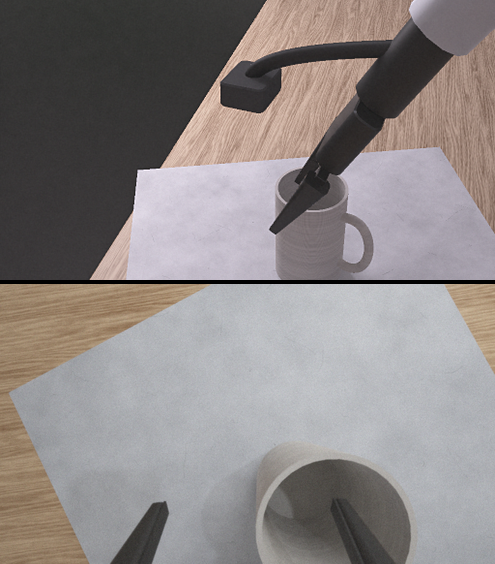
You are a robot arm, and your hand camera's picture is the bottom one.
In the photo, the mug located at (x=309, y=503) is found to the right of the gripper.
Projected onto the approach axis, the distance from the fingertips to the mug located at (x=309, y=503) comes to 80 millimetres.
